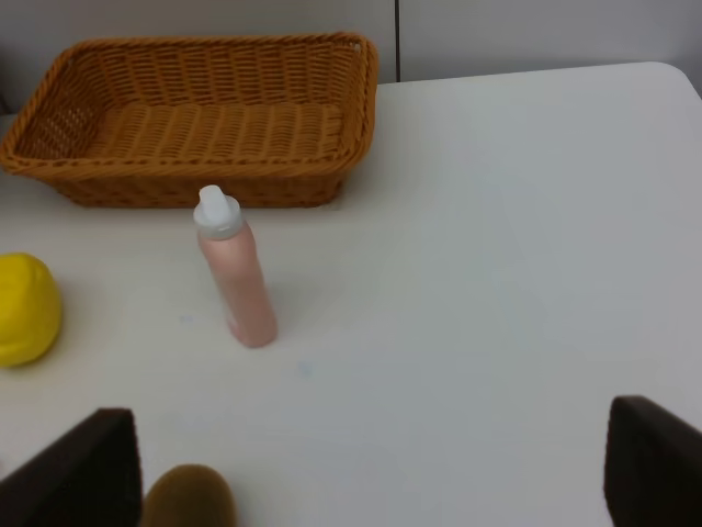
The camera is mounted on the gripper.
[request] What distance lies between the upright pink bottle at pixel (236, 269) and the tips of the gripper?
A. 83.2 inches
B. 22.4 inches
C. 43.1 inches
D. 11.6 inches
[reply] D
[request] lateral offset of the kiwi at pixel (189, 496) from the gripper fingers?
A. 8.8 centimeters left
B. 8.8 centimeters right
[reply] A
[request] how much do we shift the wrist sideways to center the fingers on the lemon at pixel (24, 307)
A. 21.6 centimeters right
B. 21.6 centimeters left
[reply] B
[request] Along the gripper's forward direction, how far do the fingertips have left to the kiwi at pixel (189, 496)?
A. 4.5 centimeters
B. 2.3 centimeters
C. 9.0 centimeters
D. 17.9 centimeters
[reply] D
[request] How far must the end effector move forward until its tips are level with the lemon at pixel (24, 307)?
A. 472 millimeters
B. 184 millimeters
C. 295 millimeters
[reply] C
